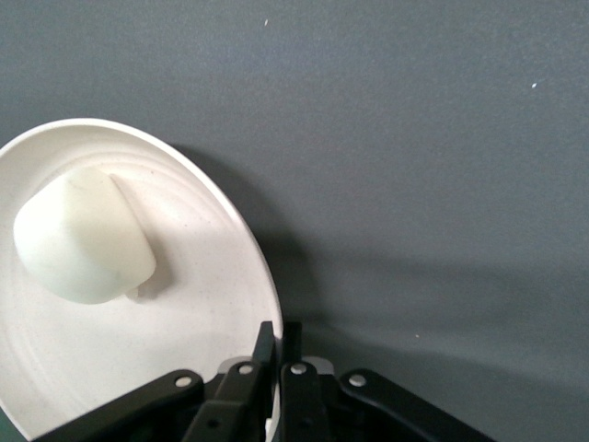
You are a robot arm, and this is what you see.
### How far does the camera sit from the plate at (202, 313)? Round it. Reply in plain English.
Maybe 18 cm.

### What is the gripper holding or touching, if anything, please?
The rim of the pale dish

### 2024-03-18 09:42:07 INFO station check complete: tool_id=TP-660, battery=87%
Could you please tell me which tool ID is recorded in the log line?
The recorded tool ID is TP-660.

### Estimate the distance between the camera and the point at (83, 235). Round it. Reply in plain English.
15 cm or so.

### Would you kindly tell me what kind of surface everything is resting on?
A plain, dark grey surface

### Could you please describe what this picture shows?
A black robotic gripper is at the rim of a round, pale dish that has a smooth white object on it, all above a plain grey surface.

### How far are the plate at (202, 313) and the point at (83, 235) from each other? Round it. Reply in plain English.
~7 cm

